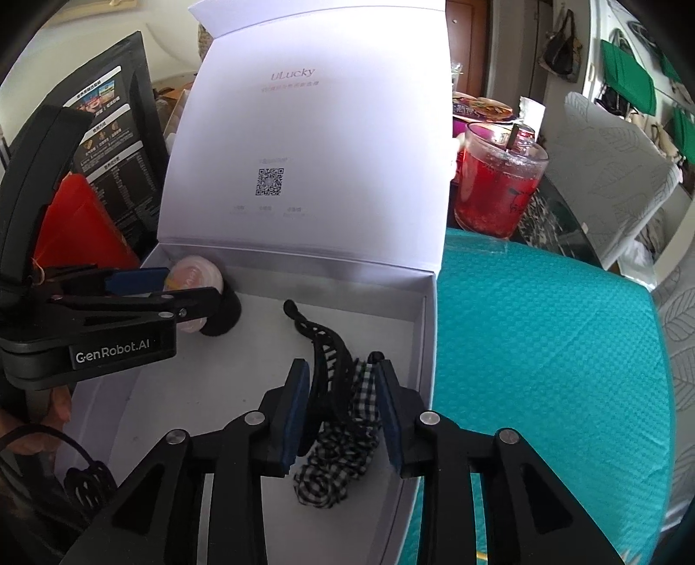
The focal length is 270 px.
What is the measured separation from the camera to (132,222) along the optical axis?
9.07 inches

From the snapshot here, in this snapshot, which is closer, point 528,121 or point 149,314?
point 149,314

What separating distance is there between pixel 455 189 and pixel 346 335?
7.56 inches

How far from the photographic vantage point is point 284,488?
12.9cm

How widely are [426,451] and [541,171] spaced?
24.1 centimetres

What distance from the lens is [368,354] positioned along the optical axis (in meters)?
0.178

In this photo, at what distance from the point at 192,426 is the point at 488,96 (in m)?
3.846

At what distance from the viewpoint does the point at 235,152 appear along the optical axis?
16.0 centimetres

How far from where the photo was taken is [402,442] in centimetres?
7.1

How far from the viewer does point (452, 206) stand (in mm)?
262

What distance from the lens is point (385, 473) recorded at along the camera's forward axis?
13.2 centimetres

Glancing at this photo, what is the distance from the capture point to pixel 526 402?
145mm

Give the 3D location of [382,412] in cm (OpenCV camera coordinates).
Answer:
(1.6, 4.4, 9.5)

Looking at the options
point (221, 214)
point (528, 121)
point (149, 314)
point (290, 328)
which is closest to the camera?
point (149, 314)

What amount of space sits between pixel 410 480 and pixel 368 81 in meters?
0.225

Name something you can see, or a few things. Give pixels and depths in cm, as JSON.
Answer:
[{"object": "teal cloth", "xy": [542, 347], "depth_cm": 16.4}, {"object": "checked fabric bow", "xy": [334, 412], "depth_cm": 13.0}, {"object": "compact", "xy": [195, 271], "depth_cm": 17.5}, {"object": "box lid", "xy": [303, 152], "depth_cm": 15.0}]

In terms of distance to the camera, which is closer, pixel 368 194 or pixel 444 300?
pixel 368 194

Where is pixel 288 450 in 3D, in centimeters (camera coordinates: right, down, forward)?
(-1.6, 4.6, 7.0)
